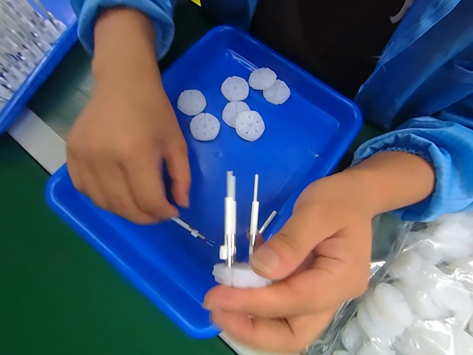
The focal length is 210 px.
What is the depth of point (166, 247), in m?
0.25
